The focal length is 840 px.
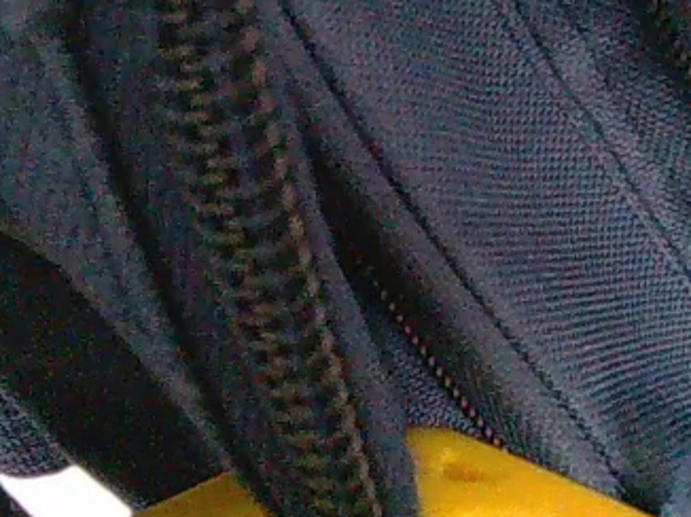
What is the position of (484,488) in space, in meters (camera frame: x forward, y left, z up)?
(0.078, -0.013, -0.021)

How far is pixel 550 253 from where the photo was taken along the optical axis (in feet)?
0.319

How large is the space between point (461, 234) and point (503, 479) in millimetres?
27

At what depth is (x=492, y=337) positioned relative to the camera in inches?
3.81

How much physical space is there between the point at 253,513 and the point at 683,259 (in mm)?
59

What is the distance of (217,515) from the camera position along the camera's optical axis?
0.075 metres

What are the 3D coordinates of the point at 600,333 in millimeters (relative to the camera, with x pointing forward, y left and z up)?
(101, -31, -9)

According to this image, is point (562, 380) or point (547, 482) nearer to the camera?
point (547, 482)

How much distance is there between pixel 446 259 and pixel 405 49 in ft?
0.078

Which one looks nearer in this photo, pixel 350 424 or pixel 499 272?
pixel 350 424

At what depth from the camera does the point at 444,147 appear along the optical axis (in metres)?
0.091

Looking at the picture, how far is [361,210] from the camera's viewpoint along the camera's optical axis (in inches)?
3.54

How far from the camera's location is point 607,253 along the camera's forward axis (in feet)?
0.324

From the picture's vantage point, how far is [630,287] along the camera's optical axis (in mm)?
100

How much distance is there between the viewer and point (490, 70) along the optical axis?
3.57 inches

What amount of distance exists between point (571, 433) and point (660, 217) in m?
0.028

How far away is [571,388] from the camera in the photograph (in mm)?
102

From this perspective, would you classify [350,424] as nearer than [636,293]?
Yes

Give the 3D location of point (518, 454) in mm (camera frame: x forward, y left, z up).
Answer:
(100, -20, -23)

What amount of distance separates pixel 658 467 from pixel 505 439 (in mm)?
23
